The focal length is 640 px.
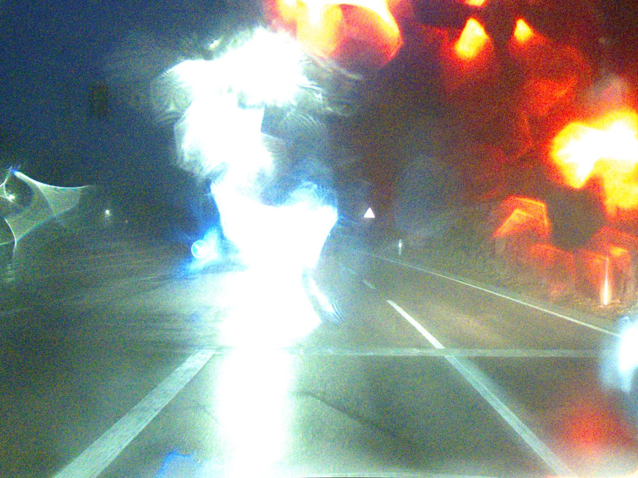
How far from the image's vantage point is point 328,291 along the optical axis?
16.9 meters

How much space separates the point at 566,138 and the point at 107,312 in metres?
19.1

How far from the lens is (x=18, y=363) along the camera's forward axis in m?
7.55

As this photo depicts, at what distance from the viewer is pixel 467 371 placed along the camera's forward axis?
7282mm

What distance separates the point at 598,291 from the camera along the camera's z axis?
1356 cm

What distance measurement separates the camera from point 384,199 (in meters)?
50.2

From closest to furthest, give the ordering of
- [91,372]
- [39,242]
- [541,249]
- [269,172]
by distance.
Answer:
[91,372], [541,249], [269,172], [39,242]

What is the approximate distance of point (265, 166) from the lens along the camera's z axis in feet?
104

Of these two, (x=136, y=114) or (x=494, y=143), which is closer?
(x=136, y=114)

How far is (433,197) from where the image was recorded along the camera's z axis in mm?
47419

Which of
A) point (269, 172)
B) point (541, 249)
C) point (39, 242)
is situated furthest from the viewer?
point (39, 242)

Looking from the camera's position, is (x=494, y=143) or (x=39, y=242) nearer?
(x=494, y=143)

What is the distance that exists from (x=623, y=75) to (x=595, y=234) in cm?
369

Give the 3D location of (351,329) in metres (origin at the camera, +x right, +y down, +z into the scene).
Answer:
(0.52, 1.38, 10.25)

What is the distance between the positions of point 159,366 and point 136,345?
1498 millimetres

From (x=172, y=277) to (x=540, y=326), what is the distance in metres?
15.7

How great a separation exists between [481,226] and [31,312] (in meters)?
16.1

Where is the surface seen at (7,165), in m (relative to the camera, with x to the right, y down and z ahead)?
(-11.20, -2.54, 23.74)

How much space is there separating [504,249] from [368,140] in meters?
30.3

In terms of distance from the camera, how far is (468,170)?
3707 centimetres

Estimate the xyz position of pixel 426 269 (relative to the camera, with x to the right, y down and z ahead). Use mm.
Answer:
(4388, 1190, 25996)

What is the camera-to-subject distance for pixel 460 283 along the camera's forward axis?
759 inches

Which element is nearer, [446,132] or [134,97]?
[134,97]
